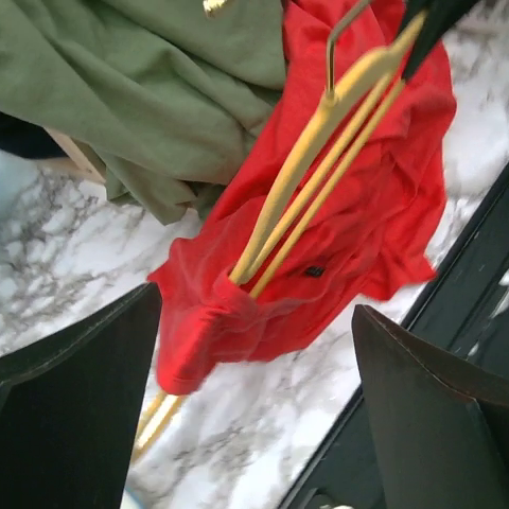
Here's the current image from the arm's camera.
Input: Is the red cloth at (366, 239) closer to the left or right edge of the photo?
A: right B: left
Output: A
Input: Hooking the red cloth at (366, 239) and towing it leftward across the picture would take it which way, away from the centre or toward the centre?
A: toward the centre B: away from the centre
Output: A
